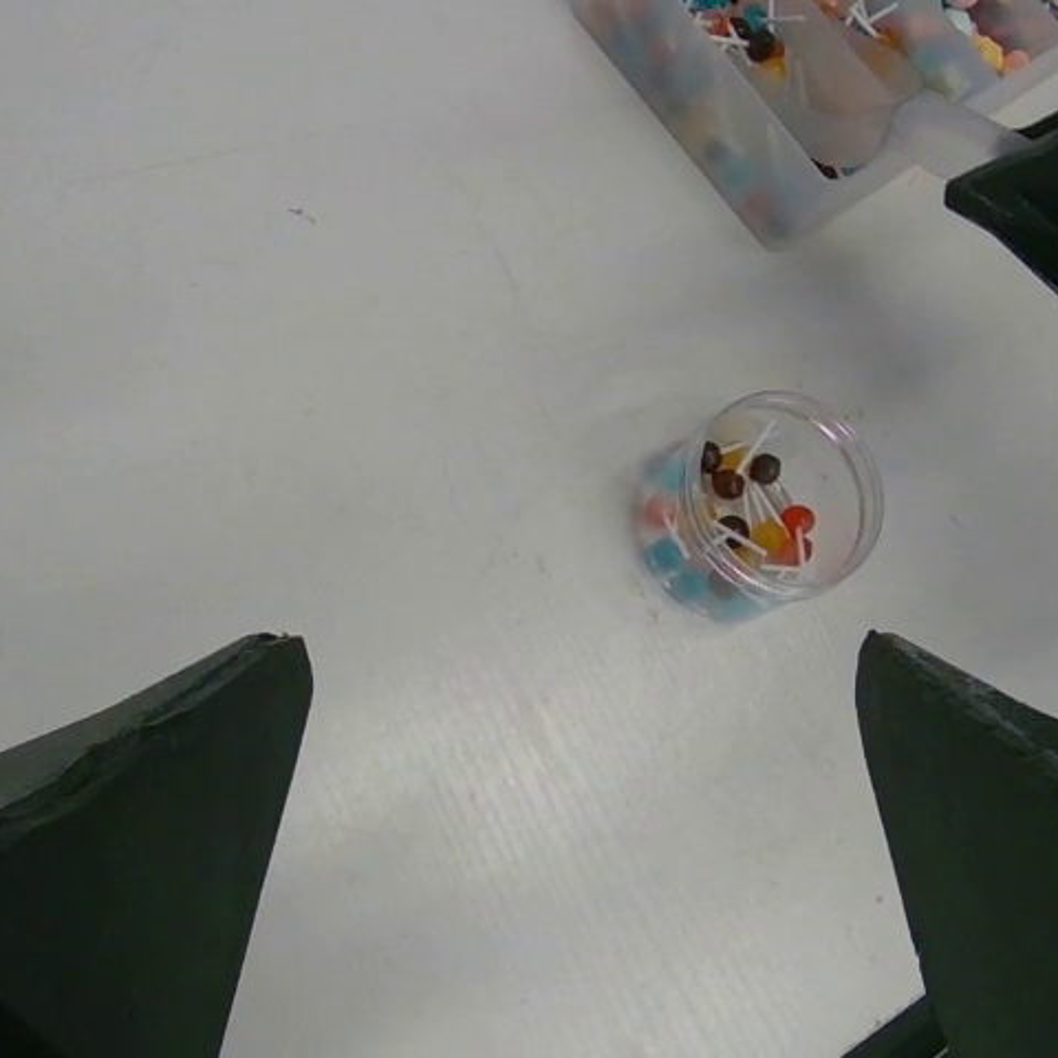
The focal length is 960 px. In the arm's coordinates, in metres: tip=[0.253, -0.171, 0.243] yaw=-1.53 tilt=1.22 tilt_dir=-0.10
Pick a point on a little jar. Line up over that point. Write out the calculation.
Little jar: at (763, 494)
Spot straight below the gripper: (375, 768)
Gap right in the image ≈ 0.160 m
Gap up in the image ≈ 0.123 m
Image right, in the arm's axes = (cos(yaw), sin(yaw)) = (cos(-1.53), sin(-1.53)) = (0.041, -0.999)
Image up, in the arm's axes = (-sin(yaw), cos(yaw)) = (0.999, 0.041)
Move = gap right × image right + gap up × image up = 0.160 × (0.041, -0.999) + 0.123 × (0.999, 0.041) = (0.129, -0.155) m
Goal = tip + move = (0.253, -0.171) + (0.129, -0.155) = (0.382, -0.326) m
Length of the move = √(0.129² + (-0.155)²) = 0.202 m
Lined up before moving (within 0.02 m)? 0.202 ≥ 0.02, so no
